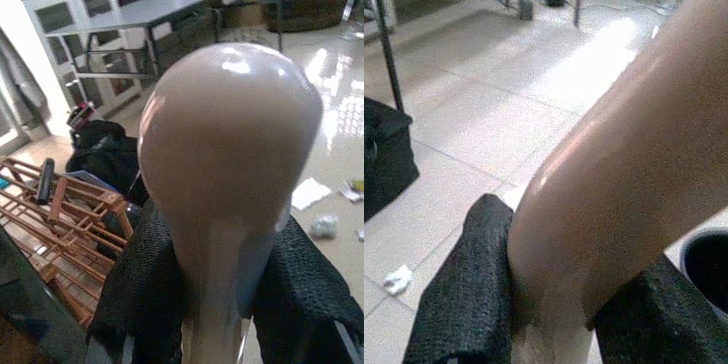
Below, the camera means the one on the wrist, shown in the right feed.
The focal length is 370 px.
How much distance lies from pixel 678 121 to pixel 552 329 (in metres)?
0.05

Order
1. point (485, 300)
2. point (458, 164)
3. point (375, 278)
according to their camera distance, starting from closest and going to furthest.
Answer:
point (485, 300) < point (375, 278) < point (458, 164)

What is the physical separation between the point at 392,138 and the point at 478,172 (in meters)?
0.31

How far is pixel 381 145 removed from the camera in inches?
38.48

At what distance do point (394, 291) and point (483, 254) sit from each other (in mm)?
935

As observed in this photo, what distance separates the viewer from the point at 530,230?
0.204 ft

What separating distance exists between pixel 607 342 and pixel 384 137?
1.03 meters

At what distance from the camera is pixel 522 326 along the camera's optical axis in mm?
75

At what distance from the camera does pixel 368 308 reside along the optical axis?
856 millimetres

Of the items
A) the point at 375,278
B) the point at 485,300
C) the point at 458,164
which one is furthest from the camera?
the point at 458,164

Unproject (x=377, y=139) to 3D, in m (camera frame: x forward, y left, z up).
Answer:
(0.962, 0.453, 0.113)

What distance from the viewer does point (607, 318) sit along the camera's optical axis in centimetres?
6.7

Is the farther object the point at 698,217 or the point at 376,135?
the point at 376,135

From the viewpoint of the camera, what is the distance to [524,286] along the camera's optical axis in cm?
6.7

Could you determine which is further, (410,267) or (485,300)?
(410,267)

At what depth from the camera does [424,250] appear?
3.224 ft

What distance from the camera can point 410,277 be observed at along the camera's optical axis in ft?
3.01

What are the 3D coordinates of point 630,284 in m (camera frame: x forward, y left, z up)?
(0.063, -0.014, -0.017)

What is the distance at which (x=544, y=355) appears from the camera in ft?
0.28

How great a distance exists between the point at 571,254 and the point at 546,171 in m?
0.01

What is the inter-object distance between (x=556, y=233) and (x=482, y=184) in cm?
113.6

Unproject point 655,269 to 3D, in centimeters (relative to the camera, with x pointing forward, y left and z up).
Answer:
(6.4, -1.8, -1.5)
